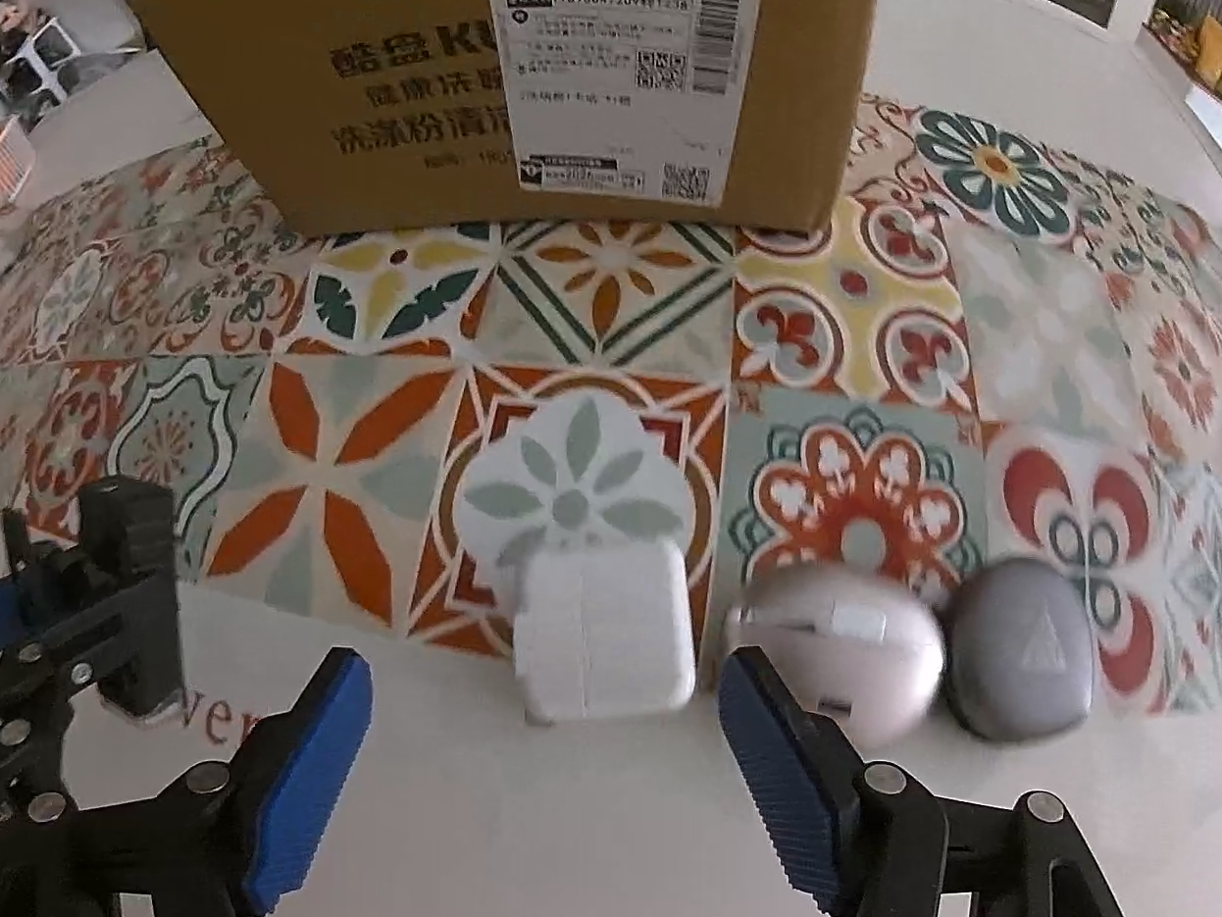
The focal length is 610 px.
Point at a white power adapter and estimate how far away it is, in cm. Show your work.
Position in the image: (601, 628)
Opposite edges: (513, 639), (691, 624)
Size in pixels = sqrt((691 - 513)**2 + (639 - 624)**2) = 179 px
True size ~ 4.4 cm
Depth = focal length * true size / size in pixels = 610 * 4.4 / 179 = 15.0 cm
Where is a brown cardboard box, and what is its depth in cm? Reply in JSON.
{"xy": [329, 21], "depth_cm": 13.6}
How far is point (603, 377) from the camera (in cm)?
20.0
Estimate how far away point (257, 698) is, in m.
0.187
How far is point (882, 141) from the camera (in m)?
0.216
